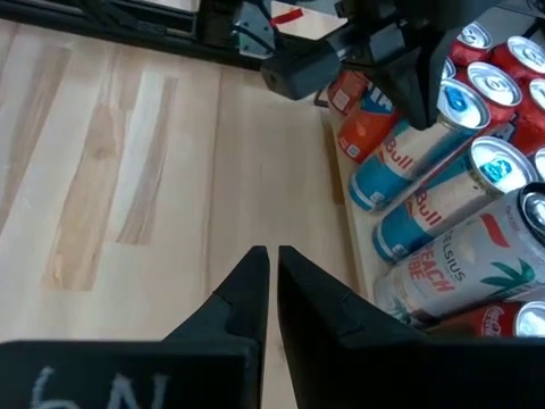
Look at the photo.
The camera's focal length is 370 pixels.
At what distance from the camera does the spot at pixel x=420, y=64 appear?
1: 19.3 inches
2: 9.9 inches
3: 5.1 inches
2
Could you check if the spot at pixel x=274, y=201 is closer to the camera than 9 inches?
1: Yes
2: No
2
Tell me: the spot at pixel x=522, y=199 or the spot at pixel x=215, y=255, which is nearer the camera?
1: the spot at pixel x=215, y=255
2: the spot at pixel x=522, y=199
2
